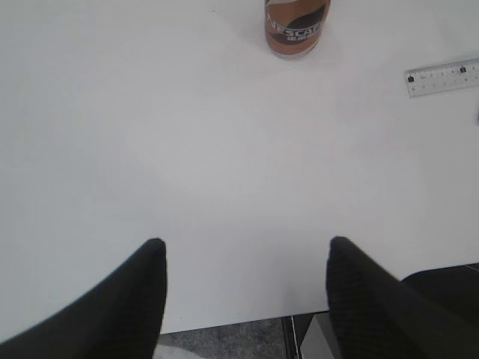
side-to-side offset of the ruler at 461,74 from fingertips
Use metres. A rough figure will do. right 0.22
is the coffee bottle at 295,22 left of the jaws No.
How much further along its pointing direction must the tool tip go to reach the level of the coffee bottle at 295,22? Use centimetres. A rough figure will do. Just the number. 24
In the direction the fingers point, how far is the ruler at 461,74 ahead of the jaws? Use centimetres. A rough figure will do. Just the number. 29
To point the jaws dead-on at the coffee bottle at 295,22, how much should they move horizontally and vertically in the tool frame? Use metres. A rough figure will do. right 0.04 and up 0.08
